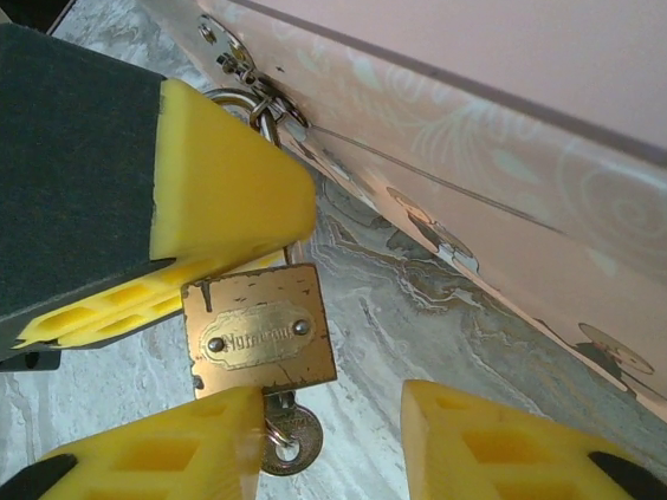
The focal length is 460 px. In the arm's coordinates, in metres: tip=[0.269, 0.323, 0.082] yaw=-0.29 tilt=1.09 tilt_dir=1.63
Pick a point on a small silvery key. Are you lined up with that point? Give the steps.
Small silvery key: pixel (290, 442)
Spot straight below the gripper: (332, 405)
Gap right in the image ≈ -0.008 m
Gap up in the image ≈ -0.007 m
Image right, in the arm's axes = (cos(yaw), sin(yaw)) = (cos(-0.29), sin(-0.29)) = (0.958, -0.286)
Image up, in the arm's axes = (-sin(yaw), cos(yaw)) = (0.286, 0.958)
Move = gap right · image right + gap up · image up = -0.008 · (0.958, -0.286) + (-0.007) · (0.286, 0.958) = (-0.010, -0.004) m
Goal = tip + move = (0.269, 0.323) + (-0.010, -0.004) = (0.259, 0.319) m
Length of the move = √((-0.010)² + (-0.004)²) = 0.011 m
Lined up (within 0.02 m)? 0.011 < 0.02, so yes
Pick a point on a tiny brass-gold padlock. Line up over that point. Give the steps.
Tiny brass-gold padlock: pixel (260, 343)
Spot straight below the gripper: (332, 405)
Gap right in the image ≈ -0.009 m
Gap up in the image ≈ 0.011 m
Image right, in the arm's axes = (cos(yaw), sin(yaw)) = (cos(-0.29), sin(-0.29)) = (0.958, -0.286)
Image up, in the arm's axes = (-sin(yaw), cos(yaw)) = (0.286, 0.958)
Move = gap right · image right + gap up · image up = -0.009 · (0.958, -0.286) + 0.011 · (0.286, 0.958) = (-0.005, 0.013) m
Goal = tip + move = (0.269, 0.323) + (-0.005, 0.013) = (0.264, 0.336) m
Length of the move = √((-0.005)² + 0.013²) = 0.014 m
Lined up before the move (within 0.02 m)? 0.014 < 0.02, so yes
